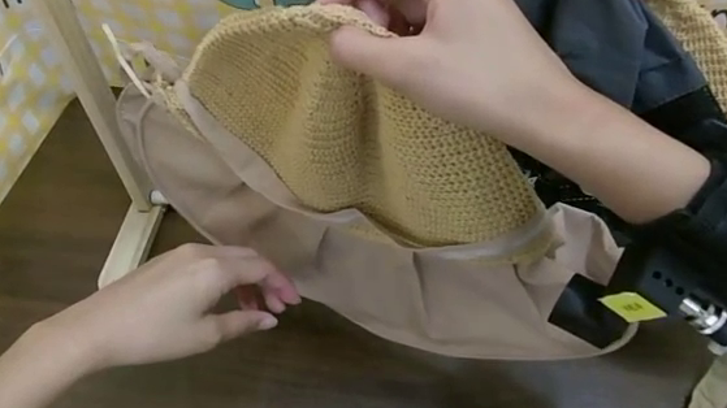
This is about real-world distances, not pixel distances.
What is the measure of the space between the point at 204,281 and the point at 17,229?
0.340m

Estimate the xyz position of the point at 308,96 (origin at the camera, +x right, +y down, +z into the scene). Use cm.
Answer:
(-2.7, -5.8, 30.4)

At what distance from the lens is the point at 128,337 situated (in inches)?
12.70

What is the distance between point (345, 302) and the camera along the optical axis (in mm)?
445

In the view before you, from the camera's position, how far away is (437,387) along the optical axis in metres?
0.488

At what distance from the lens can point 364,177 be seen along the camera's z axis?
1.177 ft

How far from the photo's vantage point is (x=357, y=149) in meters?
0.339

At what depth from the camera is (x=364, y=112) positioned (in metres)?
0.316

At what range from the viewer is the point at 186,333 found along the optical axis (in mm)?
337

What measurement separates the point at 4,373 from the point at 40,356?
0.018 m

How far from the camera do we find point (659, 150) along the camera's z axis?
227 mm

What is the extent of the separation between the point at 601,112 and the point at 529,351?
0.727 feet

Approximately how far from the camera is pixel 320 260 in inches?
17.09

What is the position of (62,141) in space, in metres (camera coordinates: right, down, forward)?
(-0.329, -0.075, 0.661)

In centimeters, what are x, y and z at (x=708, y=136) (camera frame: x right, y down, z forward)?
(13.4, -3.0, 25.9)
